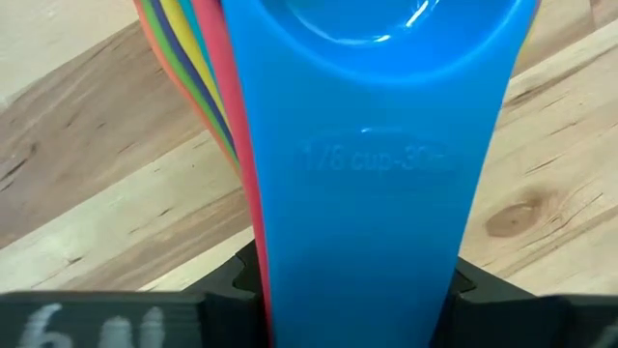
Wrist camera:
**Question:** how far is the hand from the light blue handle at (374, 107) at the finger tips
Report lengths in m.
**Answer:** 0.066

